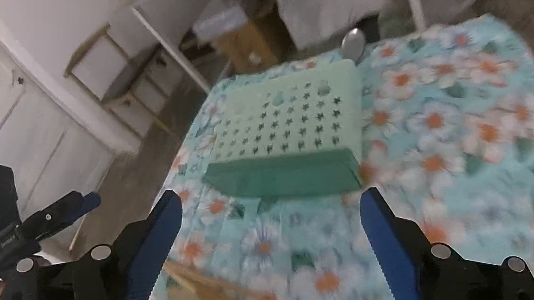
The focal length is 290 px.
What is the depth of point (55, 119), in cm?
142.9
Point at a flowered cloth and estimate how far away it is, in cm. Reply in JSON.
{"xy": [467, 149], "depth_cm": 23.3}
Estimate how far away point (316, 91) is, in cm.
31.6
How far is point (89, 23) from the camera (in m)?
1.40
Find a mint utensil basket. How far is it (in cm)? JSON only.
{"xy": [286, 134], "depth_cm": 29.8}
